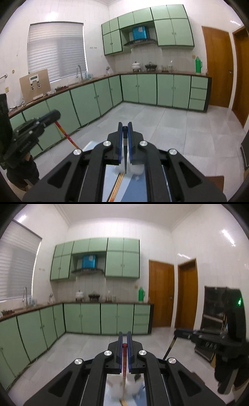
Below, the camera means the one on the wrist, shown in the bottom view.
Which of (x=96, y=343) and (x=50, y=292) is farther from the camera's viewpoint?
(x=50, y=292)

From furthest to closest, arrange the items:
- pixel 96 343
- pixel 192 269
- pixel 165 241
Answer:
pixel 165 241, pixel 192 269, pixel 96 343

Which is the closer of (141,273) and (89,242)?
(89,242)

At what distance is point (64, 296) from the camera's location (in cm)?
240.0

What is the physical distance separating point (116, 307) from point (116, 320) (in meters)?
0.290

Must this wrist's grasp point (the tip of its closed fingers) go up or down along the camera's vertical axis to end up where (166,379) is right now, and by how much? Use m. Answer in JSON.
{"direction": "down", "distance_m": 0.022}

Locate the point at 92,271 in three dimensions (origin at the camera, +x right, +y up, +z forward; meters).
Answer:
(-0.739, 0.890, 2.016)

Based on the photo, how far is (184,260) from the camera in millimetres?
2111

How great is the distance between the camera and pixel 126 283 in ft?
8.292

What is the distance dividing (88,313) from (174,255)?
3145 millimetres

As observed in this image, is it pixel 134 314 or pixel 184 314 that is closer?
pixel 134 314

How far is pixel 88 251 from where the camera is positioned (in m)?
1.867

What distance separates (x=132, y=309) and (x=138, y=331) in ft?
1.802

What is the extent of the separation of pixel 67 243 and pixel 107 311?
2197 millimetres

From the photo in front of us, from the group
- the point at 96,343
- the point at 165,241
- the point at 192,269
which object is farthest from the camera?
the point at 165,241

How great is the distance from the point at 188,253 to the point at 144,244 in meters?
1.344

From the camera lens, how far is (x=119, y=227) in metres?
2.157

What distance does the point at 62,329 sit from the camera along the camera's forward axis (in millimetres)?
1861

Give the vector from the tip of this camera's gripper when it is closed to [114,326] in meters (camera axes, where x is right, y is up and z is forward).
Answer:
(-0.219, -0.333, 1.995)

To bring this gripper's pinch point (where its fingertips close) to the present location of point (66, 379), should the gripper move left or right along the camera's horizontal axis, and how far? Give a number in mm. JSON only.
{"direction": "left", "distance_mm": 42}

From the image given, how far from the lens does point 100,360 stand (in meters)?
0.067

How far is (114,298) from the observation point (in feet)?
7.027

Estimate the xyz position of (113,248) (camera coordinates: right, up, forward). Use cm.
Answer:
(-25.2, 143.5, 191.3)

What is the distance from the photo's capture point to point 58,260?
181.1cm

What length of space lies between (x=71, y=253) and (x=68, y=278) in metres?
0.674

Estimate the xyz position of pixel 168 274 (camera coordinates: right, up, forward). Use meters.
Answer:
(1.342, 1.087, 2.590)

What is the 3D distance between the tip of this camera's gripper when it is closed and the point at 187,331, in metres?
0.121
